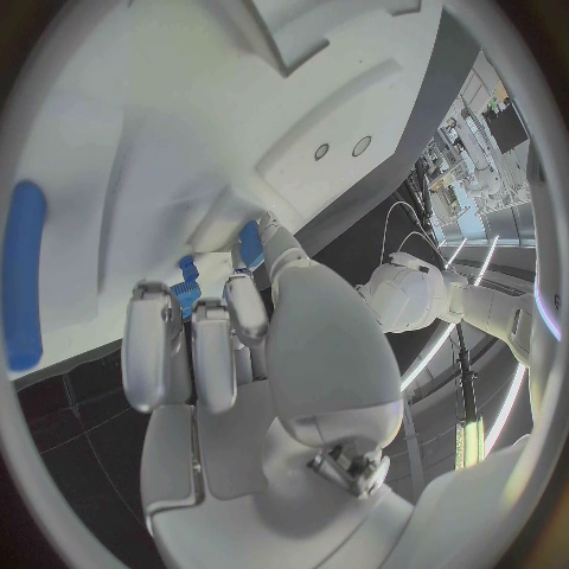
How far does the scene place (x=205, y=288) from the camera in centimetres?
21.3

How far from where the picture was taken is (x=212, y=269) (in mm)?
178

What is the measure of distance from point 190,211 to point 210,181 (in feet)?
0.067

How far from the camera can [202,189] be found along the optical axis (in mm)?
77

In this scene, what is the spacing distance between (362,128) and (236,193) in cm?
10.3

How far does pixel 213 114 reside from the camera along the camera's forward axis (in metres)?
0.047

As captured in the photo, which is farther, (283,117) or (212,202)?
(212,202)

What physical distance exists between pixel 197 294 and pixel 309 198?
14.6cm

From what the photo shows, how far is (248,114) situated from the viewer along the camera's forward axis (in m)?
0.056

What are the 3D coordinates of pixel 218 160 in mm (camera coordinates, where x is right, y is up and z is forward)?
(-31, 50, 69)

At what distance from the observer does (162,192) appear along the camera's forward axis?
0.060 metres

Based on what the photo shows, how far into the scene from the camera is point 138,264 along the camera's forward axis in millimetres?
84

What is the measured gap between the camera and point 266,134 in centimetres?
7.1

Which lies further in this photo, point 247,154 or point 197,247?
point 197,247

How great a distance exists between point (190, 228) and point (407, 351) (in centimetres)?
149.5

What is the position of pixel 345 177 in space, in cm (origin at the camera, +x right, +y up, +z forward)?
(7.6, 9.9, 15.9)

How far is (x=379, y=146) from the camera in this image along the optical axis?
0.130 meters

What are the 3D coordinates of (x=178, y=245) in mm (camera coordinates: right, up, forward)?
(-75, 23, 103)

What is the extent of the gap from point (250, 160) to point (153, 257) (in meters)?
0.085

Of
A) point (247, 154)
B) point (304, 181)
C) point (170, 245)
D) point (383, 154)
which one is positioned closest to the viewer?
point (247, 154)

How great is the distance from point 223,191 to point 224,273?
132mm

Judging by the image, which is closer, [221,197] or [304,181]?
[221,197]

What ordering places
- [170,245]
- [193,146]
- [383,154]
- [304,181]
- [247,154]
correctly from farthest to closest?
1. [383,154]
2. [304,181]
3. [170,245]
4. [247,154]
5. [193,146]
